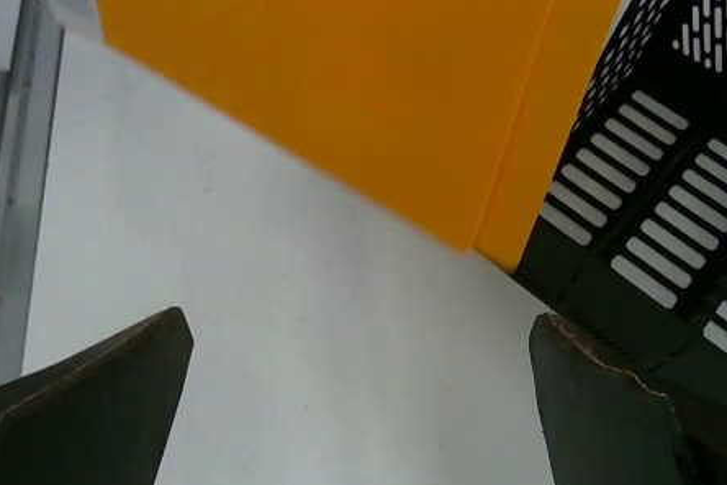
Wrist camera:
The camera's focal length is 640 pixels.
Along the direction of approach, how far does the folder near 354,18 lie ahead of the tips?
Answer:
Around 102 millimeters to go.
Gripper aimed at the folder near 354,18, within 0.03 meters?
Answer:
Yes
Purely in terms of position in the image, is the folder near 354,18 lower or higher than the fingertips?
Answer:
In the image, the folder near 354,18 appears higher than the fingertips.
